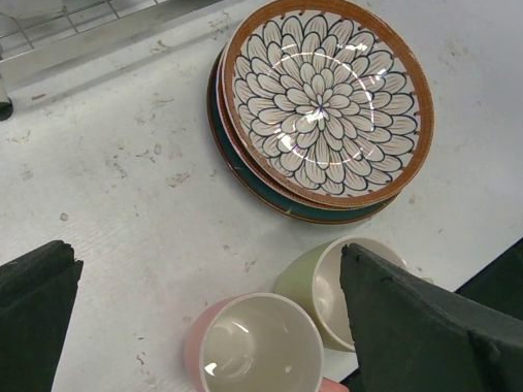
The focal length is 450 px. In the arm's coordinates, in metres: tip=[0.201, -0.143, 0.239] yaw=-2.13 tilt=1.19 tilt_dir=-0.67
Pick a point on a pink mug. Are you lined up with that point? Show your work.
Pink mug: at (252, 344)
Where the gripper would land if lowered straight down: (139, 298)
Gap right in the image ≈ 0.091 m
Gap up in the image ≈ -0.034 m
Image right, in the arm's axes = (cos(yaw), sin(yaw)) = (cos(-2.13), sin(-2.13)) = (-0.531, -0.848)
Image up, in the arm's axes = (-sin(yaw), cos(yaw)) = (0.848, -0.531)
Move = gap right · image right + gap up · image up = 0.091 · (-0.531, -0.848) + (-0.034) · (0.848, -0.531) = (-0.077, -0.059) m
New position = tip + move = (0.201, -0.143) + (-0.077, -0.059) = (0.124, -0.202) m
Distance to move = √((-0.077)² + (-0.059)²) = 0.097 m
Lined up (within 0.02 m)? 0.097 ≥ 0.02, so no
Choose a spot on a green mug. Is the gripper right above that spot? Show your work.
Green mug: at (306, 284)
Where the gripper would land if lowered straight down: (139, 298)
Gap right in the image ≈ 0.105 m
Gap up in the image ≈ 0.007 m
Image right, in the arm's axes = (cos(yaw), sin(yaw)) = (cos(-2.13), sin(-2.13)) = (-0.531, -0.848)
Image up, in the arm's axes = (-sin(yaw), cos(yaw)) = (0.848, -0.531)
Move = gap right · image right + gap up · image up = 0.105 · (-0.531, -0.848) + 0.007 · (0.848, -0.531) = (-0.050, -0.093) m
New position = tip + move = (0.201, -0.143) + (-0.050, -0.093) = (0.151, -0.236) m
Distance to move = √((-0.050)² + (-0.093)²) = 0.106 m
Lined up (within 0.02 m)? 0.106 ≥ 0.02, so no
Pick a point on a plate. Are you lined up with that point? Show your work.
Plate: at (322, 75)
Where the gripper would land if lowered straight down: (139, 298)
Gap right in the image ≈ 0.158 m
Gap up in the image ≈ 0.213 m
Image right, in the arm's axes = (cos(yaw), sin(yaw)) = (cos(-2.13), sin(-2.13)) = (-0.531, -0.848)
Image up, in the arm's axes = (-sin(yaw), cos(yaw)) = (0.848, -0.531)
Move = gap right · image right + gap up · image up = 0.158 · (-0.531, -0.848) + 0.213 · (0.848, -0.531) = (0.097, -0.247) m
New position = tip + move = (0.201, -0.143) + (0.097, -0.247) = (0.298, -0.390) m
Distance to move = √(0.097² + (-0.247)²) = 0.265 m
Lined up (within 0.02 m)? 0.265 ≥ 0.02, so no
